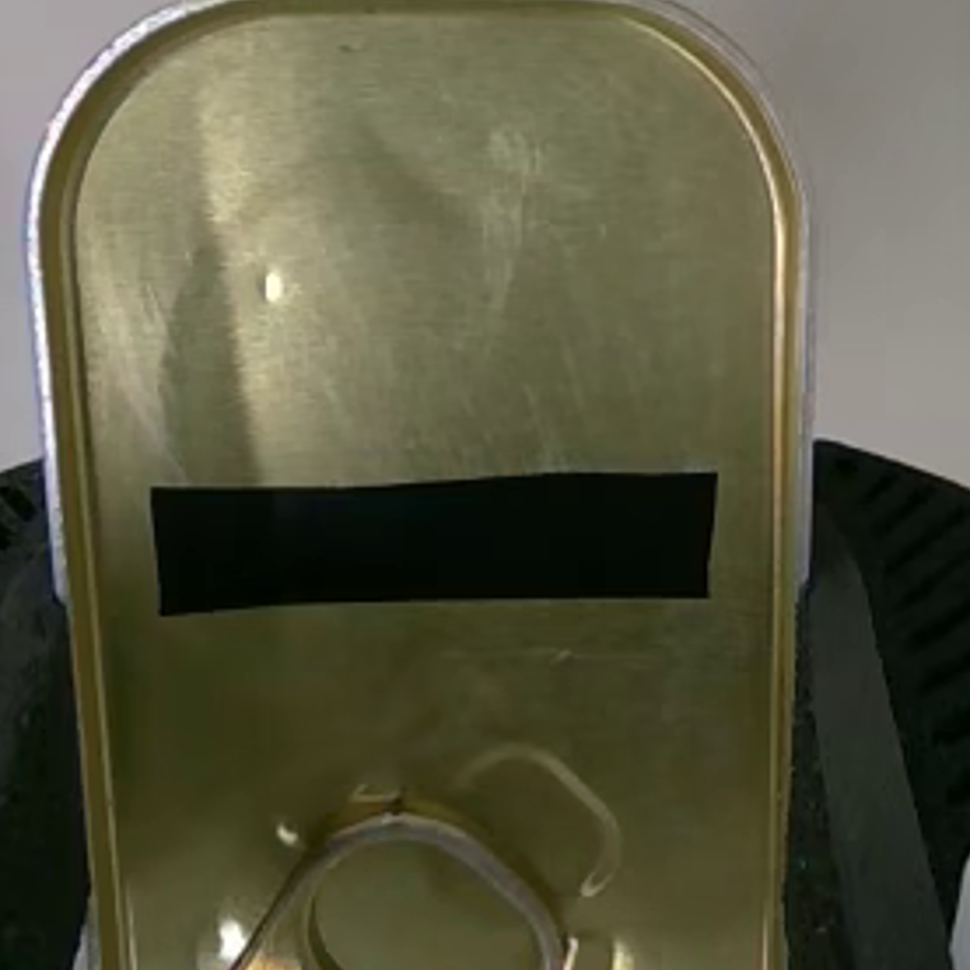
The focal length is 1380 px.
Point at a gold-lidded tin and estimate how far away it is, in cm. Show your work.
Position in the image: (421, 271)
Edge pixels: (73, 612), (794, 602)
Size in the image = √((794 - 73)² + (612 - 602)²) = 721 px
True size ≈ 5.2 cm
Distance = focal length · true size / size in the image = 1380 · 5.2 / 721 = 10.0 cm
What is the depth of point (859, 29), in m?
0.272
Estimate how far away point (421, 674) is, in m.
0.101
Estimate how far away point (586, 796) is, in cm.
10.2
